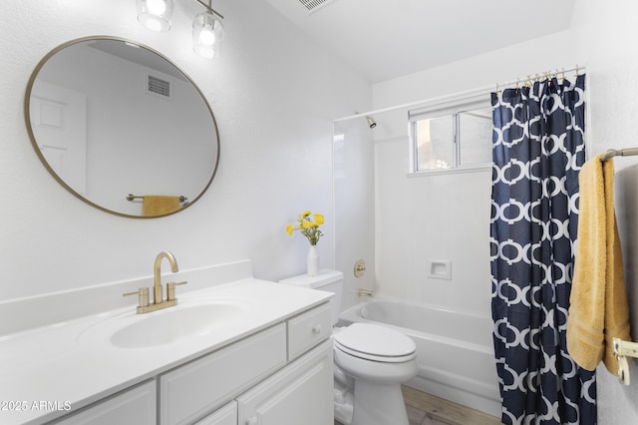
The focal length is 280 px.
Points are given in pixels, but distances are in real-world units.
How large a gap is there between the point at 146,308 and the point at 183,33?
1.19 m

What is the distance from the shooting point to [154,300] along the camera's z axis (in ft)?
3.50

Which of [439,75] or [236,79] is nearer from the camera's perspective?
[236,79]

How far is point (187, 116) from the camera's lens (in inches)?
51.1

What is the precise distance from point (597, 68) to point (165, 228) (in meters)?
1.94

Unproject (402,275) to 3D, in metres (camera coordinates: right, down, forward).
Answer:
(0.77, 0.58, 2.61)

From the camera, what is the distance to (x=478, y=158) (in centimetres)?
237

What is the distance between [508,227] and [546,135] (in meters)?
0.56

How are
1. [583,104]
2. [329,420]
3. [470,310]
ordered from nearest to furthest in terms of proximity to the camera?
[329,420]
[583,104]
[470,310]

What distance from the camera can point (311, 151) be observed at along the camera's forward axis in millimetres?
2043

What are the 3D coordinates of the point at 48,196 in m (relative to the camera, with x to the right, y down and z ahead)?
(-0.88, -0.05, 0.92)

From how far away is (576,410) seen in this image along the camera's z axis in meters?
1.44

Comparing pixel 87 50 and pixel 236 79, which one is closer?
pixel 87 50

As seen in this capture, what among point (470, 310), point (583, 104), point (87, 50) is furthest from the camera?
point (470, 310)

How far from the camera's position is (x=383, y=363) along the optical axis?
1.41m

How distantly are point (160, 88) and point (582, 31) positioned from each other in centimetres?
213

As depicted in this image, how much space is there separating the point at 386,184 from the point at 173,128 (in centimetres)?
196

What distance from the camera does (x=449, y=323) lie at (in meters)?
2.33

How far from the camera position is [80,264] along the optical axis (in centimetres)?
98

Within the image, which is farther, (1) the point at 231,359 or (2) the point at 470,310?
(2) the point at 470,310

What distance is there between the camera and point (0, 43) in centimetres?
83

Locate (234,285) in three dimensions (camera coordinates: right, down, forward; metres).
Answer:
(-0.41, 0.36, 1.38)

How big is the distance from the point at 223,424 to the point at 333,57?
2390 millimetres
